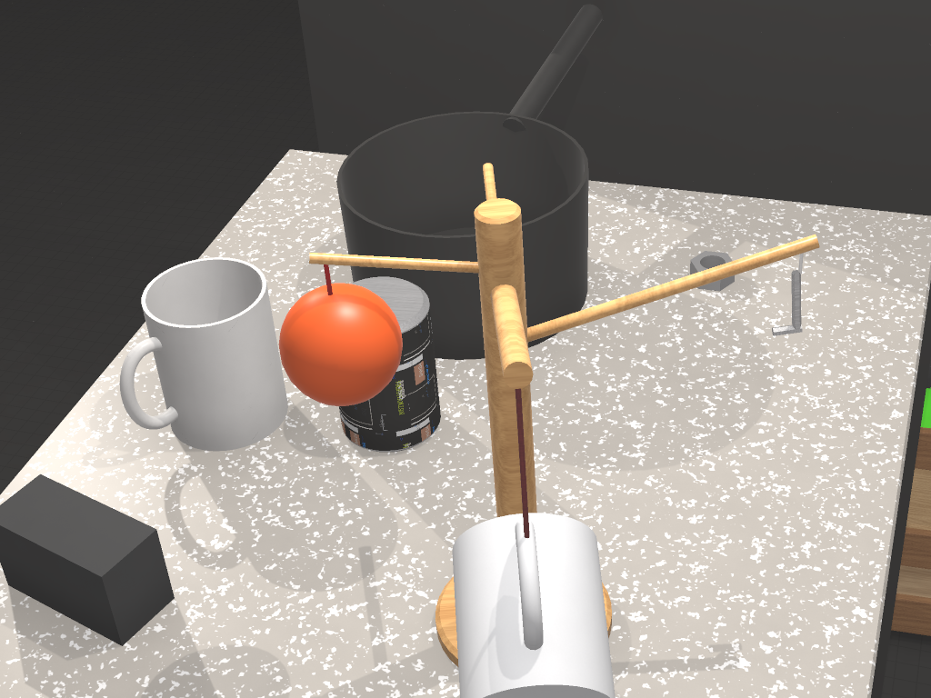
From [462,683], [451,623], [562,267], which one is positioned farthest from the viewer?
[562,267]

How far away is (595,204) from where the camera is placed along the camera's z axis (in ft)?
4.419

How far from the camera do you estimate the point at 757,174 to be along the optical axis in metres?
1.422

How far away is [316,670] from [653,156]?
70.6 centimetres

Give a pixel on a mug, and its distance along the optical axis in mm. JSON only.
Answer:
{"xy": [531, 610], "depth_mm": 739}

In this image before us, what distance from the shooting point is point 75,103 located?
364.0 cm

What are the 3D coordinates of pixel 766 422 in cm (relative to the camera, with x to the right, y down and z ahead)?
(22.0, 5.3, 108.6)

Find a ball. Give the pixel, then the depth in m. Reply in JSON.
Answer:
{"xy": [340, 344], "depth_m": 0.775}

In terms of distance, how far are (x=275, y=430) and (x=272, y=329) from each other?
8.1cm

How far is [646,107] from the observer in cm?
141.8

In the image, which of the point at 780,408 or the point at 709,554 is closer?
the point at 709,554

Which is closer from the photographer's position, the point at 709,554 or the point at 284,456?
the point at 709,554

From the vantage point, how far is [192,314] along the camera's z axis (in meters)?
1.127

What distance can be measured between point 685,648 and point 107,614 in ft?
1.187

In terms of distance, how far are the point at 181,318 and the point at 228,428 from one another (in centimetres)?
9.6

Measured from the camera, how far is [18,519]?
962mm

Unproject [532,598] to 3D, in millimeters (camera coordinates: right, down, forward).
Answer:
(33, 124, 739)

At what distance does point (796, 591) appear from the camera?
95.0cm

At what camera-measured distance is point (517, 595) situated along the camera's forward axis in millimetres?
775
